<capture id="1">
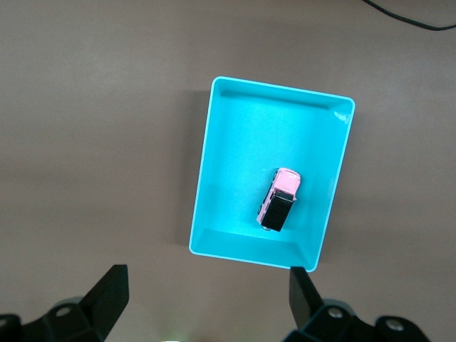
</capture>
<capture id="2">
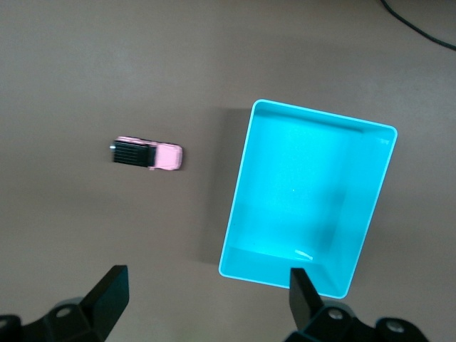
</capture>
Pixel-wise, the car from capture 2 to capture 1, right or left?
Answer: right
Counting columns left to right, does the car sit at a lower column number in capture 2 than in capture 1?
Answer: yes
